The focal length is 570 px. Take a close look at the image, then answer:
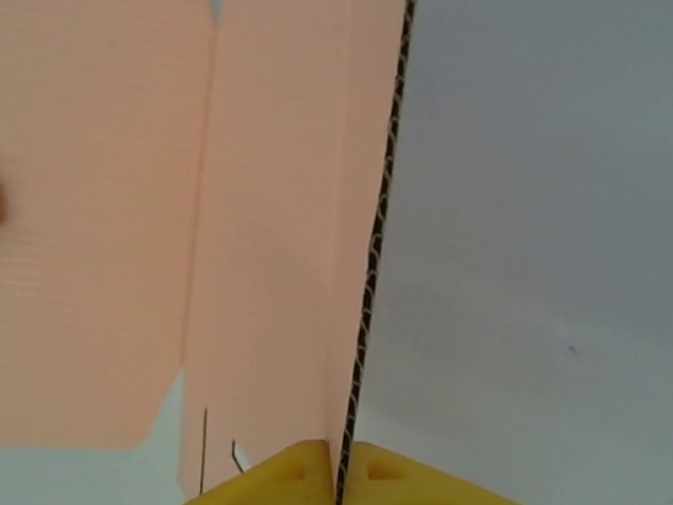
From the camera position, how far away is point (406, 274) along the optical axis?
369 mm

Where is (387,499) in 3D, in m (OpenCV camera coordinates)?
(0.007, 0.031, 0.072)

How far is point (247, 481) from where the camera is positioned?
0.078 metres

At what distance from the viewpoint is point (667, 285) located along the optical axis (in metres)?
0.333

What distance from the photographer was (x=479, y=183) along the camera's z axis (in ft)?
1.268

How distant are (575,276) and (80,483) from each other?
0.329 metres

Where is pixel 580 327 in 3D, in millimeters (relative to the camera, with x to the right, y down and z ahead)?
(143, 44, 333)

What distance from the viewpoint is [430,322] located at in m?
0.353

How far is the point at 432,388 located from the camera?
0.335 m

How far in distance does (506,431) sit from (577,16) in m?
0.308

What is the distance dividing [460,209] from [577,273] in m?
0.083

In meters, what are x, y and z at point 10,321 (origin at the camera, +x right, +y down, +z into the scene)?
(-0.106, 0.022, 0.181)

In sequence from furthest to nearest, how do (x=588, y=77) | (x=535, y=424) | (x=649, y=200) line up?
(x=588, y=77), (x=649, y=200), (x=535, y=424)

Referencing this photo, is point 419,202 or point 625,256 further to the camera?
point 419,202

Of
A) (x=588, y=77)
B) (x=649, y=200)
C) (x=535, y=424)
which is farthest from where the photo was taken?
(x=588, y=77)

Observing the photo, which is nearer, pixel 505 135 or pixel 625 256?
pixel 625 256

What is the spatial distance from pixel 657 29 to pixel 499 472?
32.6cm

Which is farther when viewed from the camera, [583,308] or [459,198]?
[459,198]

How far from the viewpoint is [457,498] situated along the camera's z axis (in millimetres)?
72

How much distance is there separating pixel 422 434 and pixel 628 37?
31.5cm

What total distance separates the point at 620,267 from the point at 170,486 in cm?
30.0

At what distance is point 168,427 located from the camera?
13.77 inches

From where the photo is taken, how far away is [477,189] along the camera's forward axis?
38.5cm
